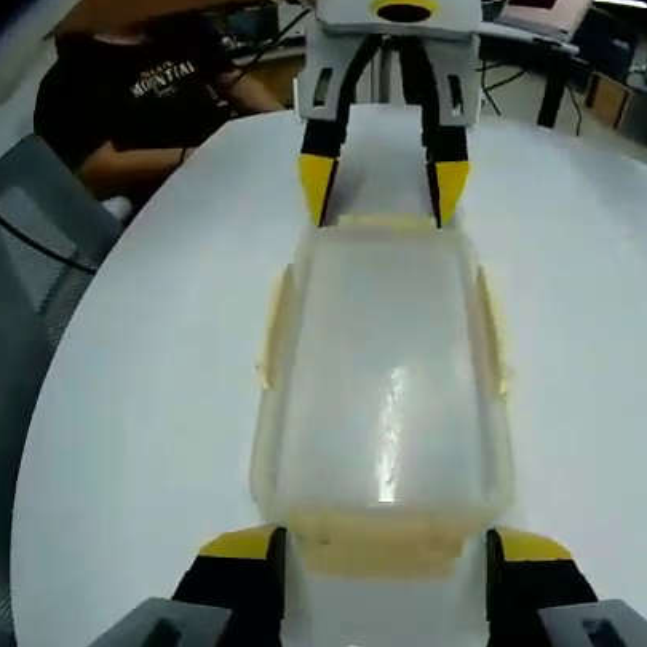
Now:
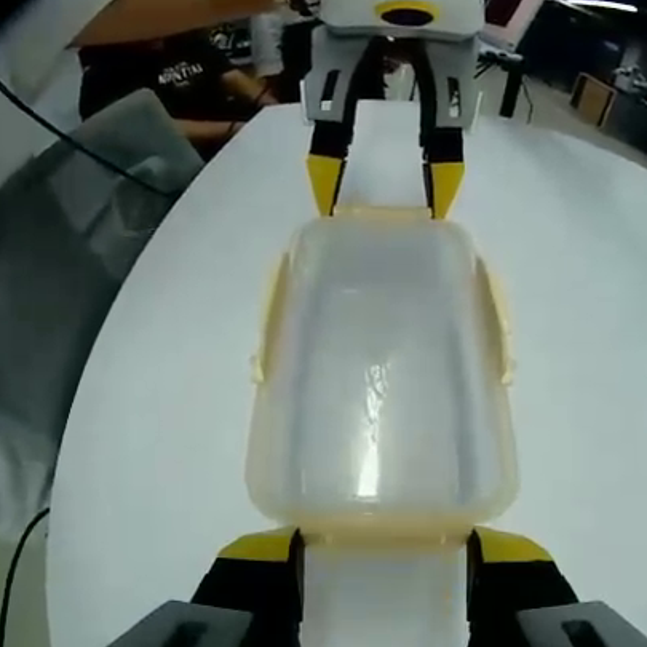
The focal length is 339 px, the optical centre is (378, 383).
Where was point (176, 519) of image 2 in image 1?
out of view
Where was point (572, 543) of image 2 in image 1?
out of view
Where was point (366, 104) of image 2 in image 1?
[363, 108]
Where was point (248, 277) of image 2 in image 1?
[145, 554]
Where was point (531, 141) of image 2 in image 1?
[601, 172]
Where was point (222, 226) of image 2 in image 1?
[108, 399]
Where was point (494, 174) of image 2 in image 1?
[579, 252]
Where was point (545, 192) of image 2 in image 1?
out of view
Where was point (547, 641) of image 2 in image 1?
on the gripper
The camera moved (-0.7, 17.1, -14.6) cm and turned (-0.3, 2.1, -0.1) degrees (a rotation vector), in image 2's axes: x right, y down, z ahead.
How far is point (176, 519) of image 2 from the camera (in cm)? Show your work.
In image 1: out of view, so can't triangulate
Estimated depth: about 17.2 cm
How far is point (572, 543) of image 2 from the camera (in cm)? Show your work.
In image 1: out of view, so can't triangulate
Estimated depth: about 17.2 cm
